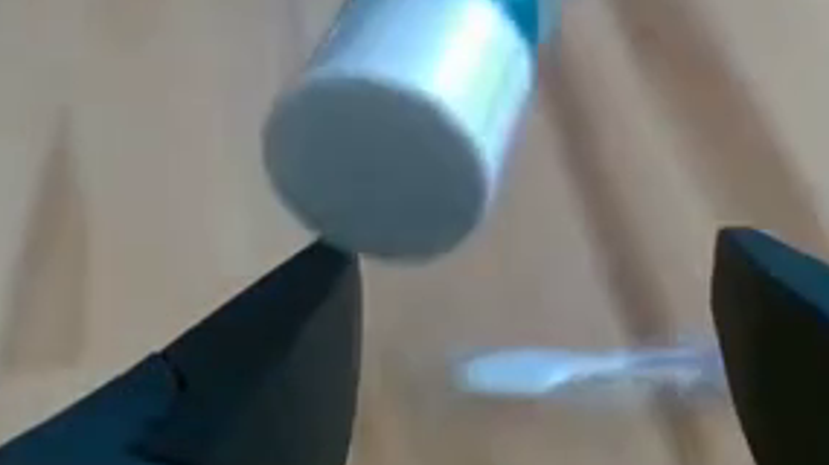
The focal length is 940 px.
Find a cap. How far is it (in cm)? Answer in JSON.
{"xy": [402, 132], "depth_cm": 8.4}
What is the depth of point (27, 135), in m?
0.381
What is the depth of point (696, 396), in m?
0.309
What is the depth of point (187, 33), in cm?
41.6
